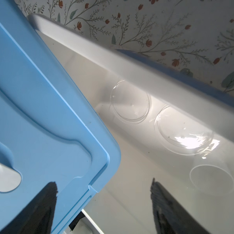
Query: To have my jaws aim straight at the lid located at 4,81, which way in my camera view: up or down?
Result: Up
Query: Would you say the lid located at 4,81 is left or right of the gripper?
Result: Left
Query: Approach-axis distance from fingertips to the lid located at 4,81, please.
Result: ~48 millimetres
